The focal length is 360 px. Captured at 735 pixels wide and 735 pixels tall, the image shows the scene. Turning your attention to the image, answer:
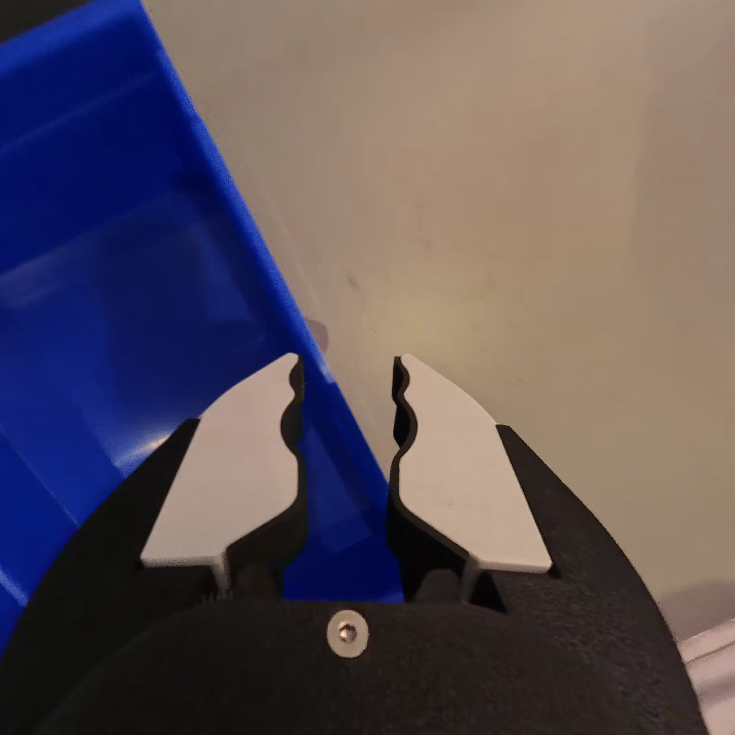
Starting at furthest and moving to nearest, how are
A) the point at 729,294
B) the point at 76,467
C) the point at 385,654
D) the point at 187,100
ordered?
the point at 729,294 → the point at 76,467 → the point at 187,100 → the point at 385,654

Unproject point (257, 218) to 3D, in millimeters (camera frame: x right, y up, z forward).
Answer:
(-65, 87, 212)

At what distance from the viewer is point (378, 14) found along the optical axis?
0.203m

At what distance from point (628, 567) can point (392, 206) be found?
8.22 inches

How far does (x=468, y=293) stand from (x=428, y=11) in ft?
0.505

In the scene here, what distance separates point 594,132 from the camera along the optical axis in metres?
0.234

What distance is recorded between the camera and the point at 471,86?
8.57 inches

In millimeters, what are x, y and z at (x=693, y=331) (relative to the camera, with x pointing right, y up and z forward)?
(231, 25, 271)

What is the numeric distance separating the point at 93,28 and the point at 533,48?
22.4 centimetres

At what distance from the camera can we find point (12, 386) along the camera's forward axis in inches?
7.99

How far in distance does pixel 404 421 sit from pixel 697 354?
28.8 cm

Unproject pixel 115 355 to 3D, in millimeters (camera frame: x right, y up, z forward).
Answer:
(-152, 7, 209)

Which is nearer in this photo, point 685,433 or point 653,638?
point 653,638

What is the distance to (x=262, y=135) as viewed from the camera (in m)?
0.204

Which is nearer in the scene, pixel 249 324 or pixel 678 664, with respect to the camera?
pixel 678 664

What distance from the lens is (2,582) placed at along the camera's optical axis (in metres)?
0.175

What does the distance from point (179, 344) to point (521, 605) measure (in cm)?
21.6

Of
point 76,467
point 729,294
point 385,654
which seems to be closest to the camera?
point 385,654

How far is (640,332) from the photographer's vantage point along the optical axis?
26.4 centimetres

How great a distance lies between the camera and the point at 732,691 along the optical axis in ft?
1.039

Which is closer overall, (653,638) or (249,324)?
(653,638)

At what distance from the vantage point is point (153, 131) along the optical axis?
0.152 m

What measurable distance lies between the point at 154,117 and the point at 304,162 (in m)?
0.083
